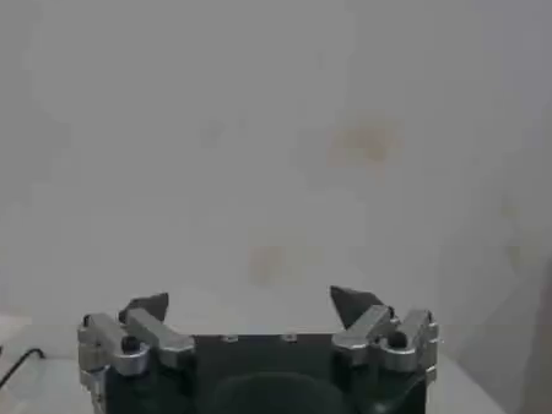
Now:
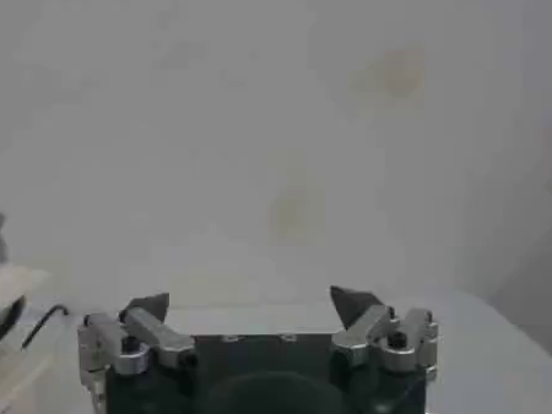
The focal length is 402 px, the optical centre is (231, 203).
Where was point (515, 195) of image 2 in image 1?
[478, 258]
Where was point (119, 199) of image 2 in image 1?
[102, 246]
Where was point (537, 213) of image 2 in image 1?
[499, 277]
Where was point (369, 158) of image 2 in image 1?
[342, 218]
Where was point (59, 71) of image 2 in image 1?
[55, 123]
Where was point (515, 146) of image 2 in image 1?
[476, 213]
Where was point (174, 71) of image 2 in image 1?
[163, 129]
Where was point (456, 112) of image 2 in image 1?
[422, 179]
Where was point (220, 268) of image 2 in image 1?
[196, 318]
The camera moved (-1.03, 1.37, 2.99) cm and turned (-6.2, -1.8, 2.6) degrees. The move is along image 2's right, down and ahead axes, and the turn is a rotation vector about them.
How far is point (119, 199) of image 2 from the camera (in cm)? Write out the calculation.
Same point in image 1: (102, 246)
Lens distortion: small
Without the rotation = (102, 246) rotated by (6.2, 1.8, -2.6) degrees = (118, 208)
Parallax in y = 208 - 199 = 9 px, too small to triangulate
Estimated depth ≈ 59.7 cm
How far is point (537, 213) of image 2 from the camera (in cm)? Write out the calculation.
Same point in image 1: (499, 277)
Lens distortion: too large to triangulate
Estimated depth ≈ 57.2 cm
